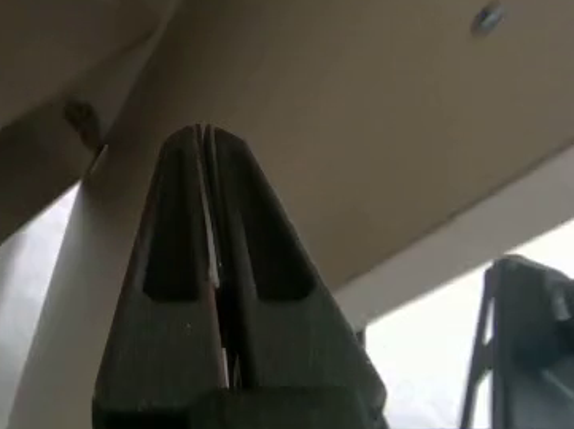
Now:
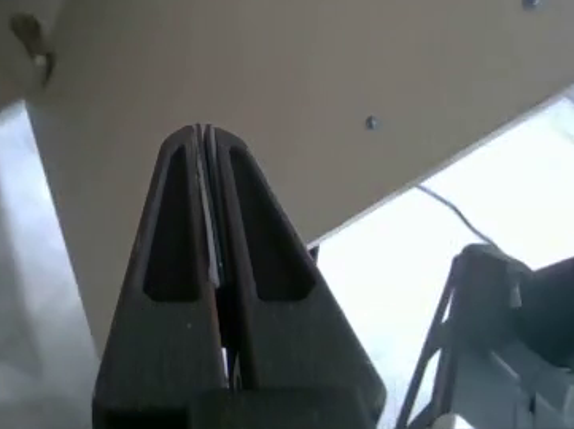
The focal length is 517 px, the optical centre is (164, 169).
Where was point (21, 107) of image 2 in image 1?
[74, 195]
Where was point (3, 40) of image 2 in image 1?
[53, 126]
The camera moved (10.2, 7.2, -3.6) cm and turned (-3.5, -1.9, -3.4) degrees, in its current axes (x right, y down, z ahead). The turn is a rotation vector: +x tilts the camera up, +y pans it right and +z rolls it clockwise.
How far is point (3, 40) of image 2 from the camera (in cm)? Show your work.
Match in image 1: (53, 126)
Lens distortion: small
With the camera's turn undone = (53, 126) rotated by (3.5, 1.9, 3.4) degrees = (74, 88)
Disparity in x = 74 - 3 = 71 px
Pixels from centre = 74 - 164 = -90 px
Depth = (focal length × move right - pixels from centre × move ahead) / disparity = (517 × 10.2 - (-90) × (-3.6)) / 71 = (5273.4 - 324) / 71 = 4949.4 / 71 = 69.7 cm
